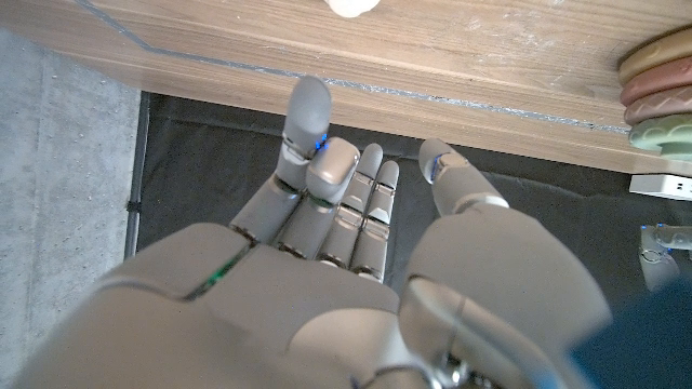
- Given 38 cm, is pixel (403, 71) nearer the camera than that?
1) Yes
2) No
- 1)
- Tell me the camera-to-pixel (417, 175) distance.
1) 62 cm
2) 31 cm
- 1)
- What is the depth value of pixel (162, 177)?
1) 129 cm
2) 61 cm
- 2)
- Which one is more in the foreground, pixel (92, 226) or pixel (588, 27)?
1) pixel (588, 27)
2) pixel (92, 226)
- 1)
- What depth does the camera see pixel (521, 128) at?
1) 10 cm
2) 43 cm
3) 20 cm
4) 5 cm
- 2)
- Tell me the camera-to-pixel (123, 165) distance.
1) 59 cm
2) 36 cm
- 1)
